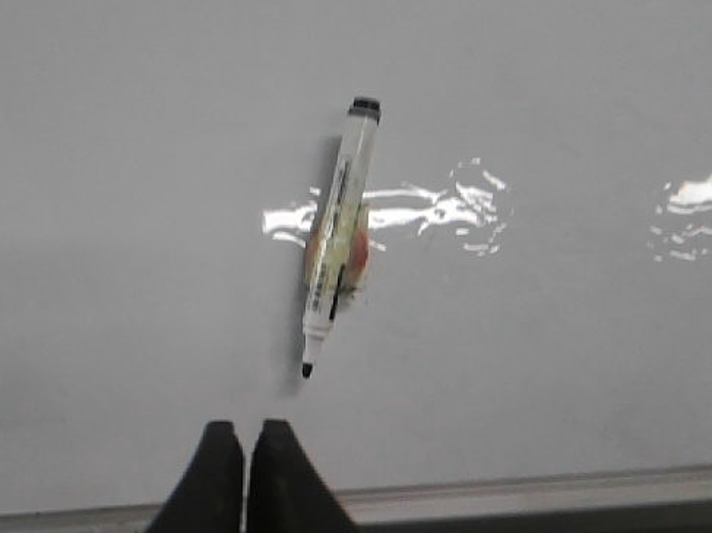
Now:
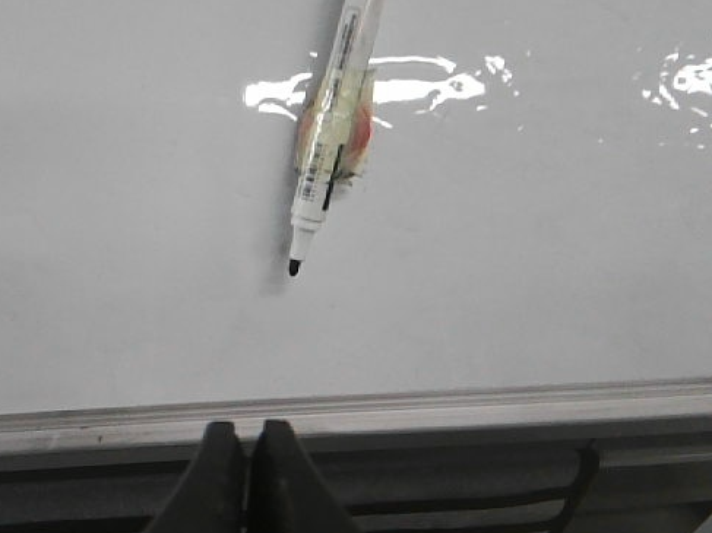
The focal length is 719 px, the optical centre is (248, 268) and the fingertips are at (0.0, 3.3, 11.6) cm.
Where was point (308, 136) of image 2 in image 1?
[314, 258]
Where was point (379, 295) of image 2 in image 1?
[384, 395]
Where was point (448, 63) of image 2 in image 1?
[431, 195]
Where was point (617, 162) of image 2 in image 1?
[589, 275]
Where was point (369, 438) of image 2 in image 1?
[382, 530]
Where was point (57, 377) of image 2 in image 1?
[98, 475]
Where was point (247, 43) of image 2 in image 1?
[260, 182]
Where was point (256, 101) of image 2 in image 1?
[271, 228]
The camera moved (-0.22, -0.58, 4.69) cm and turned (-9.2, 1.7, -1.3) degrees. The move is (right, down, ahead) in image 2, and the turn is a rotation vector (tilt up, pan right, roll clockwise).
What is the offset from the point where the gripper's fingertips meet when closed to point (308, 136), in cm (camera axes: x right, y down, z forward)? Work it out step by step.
Same point in image 1: (314, 258)
Lens distortion: small
With the camera's turn undone = (314, 258) rotated by (9.2, -1.7, 1.3) degrees = (295, 143)
Shift in x = 295 - 308 = -13 px
Pixels from centre = 295 - 248 = 47 px
Depth = (focal length * move right - pixels from centre * move ahead) / shift = (719 * (-0.22) - 47 * 4.69) / (-13) = (-158.18 - 220.43) / (-13) = -378.61 / (-13) = 29.1 cm
Right of the camera = (x - centre x) * depth / focal length = (308 - 248) * 29.1 / 719 = 2.4 cm
Down from the camera = (y - centre y) * depth / focal length = (136 - 268) * 29.1 / 719 = -5.3 cm
From the fingertips = (right, down, depth) - fingertips = (2.4, -5.3, 29.1) - (0.0, 3.3, 11.6) = (2.4, -8.6, 17.5) cm
Between the fingers? no
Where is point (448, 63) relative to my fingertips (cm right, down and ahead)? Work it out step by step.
Same point in image 1: (431, 195)
Lens distortion: small
With the camera's turn undone = (431, 195) rotated by (9.2, -1.7, 1.3) degrees = (416, 80)
Shift in x = 416 - 448 = -32 px
Pixels from centre = 416 - 248 = 168 px
Depth = (focal length * move right - pixels from centre * move ahead) / shift = (719 * (-0.22) - 168 * 4.69) / (-32) = (-158.18 - 787.92) / (-32) = -946.1 / (-32) = 29.6 cm
Right of the camera = (x - centre x) * depth / focal length = (448 - 248) * 29.6 / 719 = 8.2 cm
Down from the camera = (y - centre y) * depth / focal length = (63 - 268) * 29.6 / 719 = -8.4 cm
From the fingertips = (right, down, depth) - fingertips = (8.2, -8.4, 29.6) - (0.0, 3.3, 11.6) = (8.2, -11.7, 18.0) cm
Between the fingers? no
